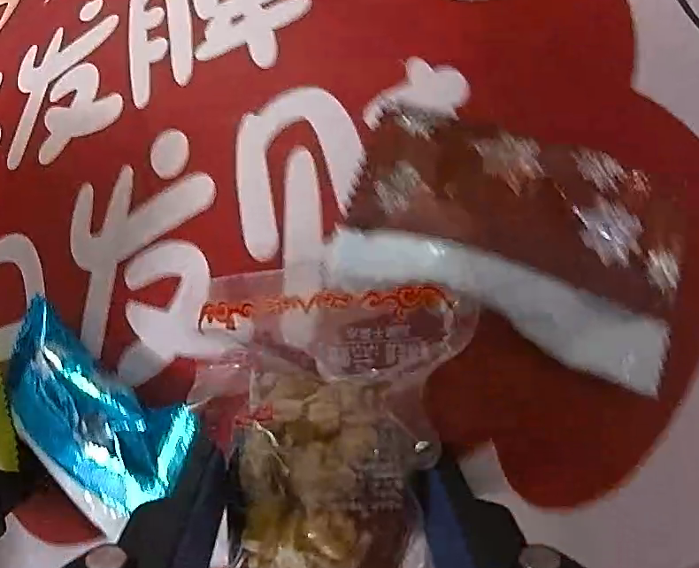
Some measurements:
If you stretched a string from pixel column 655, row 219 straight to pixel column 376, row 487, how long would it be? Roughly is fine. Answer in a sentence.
I get 4 in.

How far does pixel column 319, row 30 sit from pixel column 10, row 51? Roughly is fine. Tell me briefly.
Roughly 7 in.

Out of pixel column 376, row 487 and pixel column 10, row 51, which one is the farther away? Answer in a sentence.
Pixel column 10, row 51 is more distant.

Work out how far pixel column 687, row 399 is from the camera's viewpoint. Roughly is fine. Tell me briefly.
4 in or so.

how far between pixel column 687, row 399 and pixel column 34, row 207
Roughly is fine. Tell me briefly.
Best guess: 9 in.

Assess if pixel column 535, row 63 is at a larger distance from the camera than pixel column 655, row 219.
Yes.

